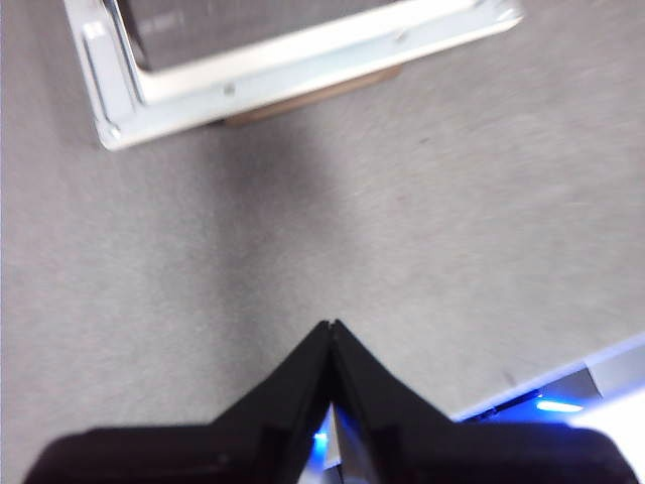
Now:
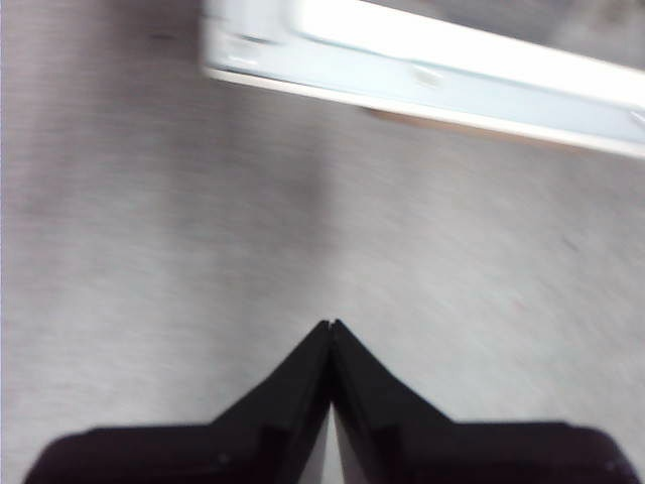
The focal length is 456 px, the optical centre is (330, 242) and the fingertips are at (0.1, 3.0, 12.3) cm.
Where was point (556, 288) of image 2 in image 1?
[427, 174]
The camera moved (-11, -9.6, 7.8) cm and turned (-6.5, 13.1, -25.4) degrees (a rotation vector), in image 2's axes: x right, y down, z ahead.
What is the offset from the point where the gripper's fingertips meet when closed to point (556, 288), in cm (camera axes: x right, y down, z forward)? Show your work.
In image 1: (427, 174)
Lens distortion: small
With the camera's turn undone = (427, 174) rotated by (6.5, -13.1, 25.4) degrees = (356, 150)
Parallax in x = 356 - 556 = -200 px
Pixels from centre = 356 - 330 = 26 px
Depth = (focal length × move right - pixels from centre × move ahead) / parallax = (456 × (-11) - 26 × 7.8) / (-200) = (-5016 - 202.8) / (-200) = -5218.8 / (-200) = 26.1 cm
Right of the camera = (x - centre x) × depth / focal length = (556 - 330) × 26.1 / 456 = 12.9 cm
Down from the camera = (y - centre y) × depth / focal length = (288 - 242) × 26.1 / 456 = 2.6 cm
From the fingertips = (right, down, depth) - fingertips = (12.9, 2.6, 26.1) - (0.1, 3.0, 12.3) = (12.8, -0.4, 13.8) cm
Between the fingers? no
